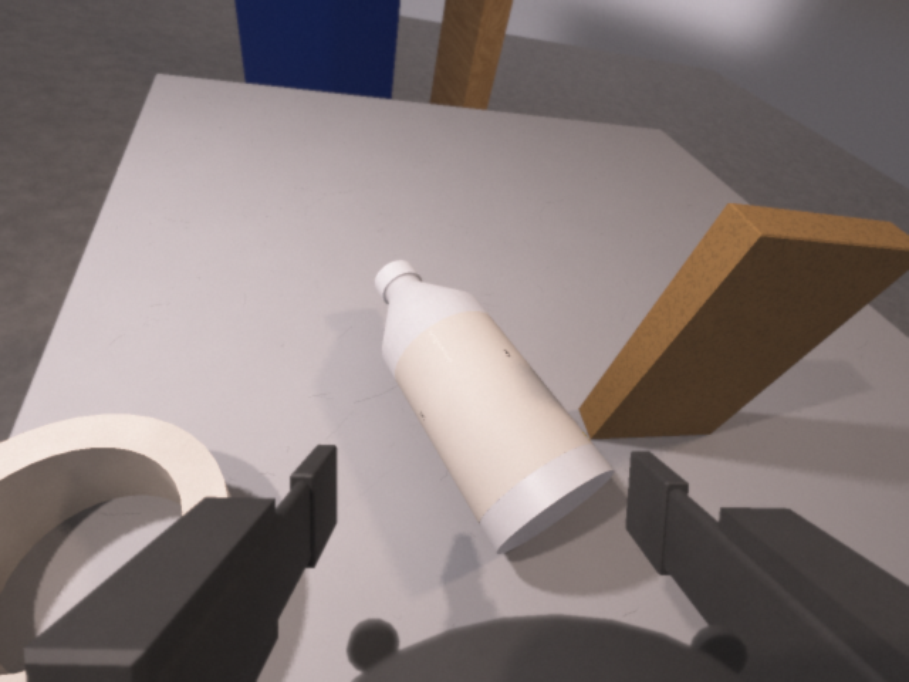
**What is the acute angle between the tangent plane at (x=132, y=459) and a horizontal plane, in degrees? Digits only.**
90

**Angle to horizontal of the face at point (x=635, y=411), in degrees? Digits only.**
90

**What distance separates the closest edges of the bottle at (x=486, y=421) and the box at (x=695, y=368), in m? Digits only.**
0.039

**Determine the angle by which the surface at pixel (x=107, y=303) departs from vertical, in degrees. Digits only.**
90

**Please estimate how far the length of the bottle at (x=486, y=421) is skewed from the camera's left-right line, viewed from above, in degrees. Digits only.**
59

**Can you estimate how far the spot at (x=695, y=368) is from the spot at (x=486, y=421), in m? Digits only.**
0.126

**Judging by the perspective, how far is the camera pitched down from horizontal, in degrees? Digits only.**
46

